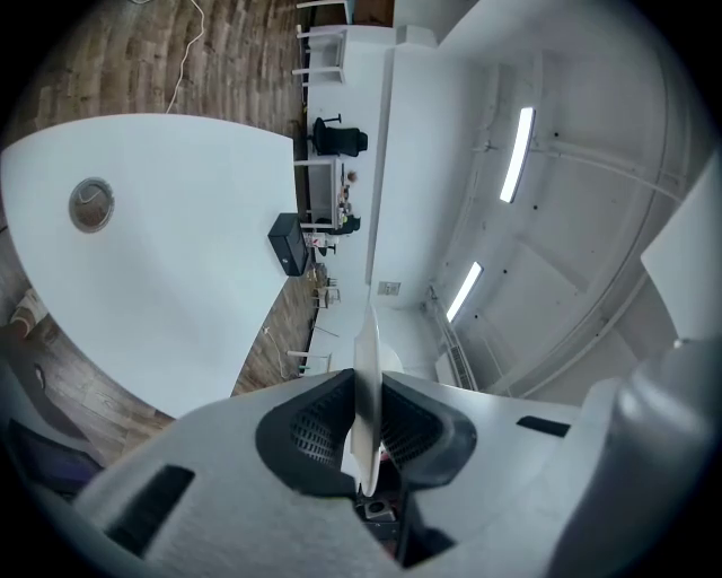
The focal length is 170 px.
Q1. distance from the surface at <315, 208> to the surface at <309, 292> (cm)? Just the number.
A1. 176.4

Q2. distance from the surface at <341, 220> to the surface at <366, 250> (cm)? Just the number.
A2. 131.1

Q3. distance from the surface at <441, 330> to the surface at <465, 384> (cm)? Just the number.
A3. 132.8

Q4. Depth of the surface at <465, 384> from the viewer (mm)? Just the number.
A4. 2204

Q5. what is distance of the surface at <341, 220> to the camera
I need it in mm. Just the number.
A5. 2325

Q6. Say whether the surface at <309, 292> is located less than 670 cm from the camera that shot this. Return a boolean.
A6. True

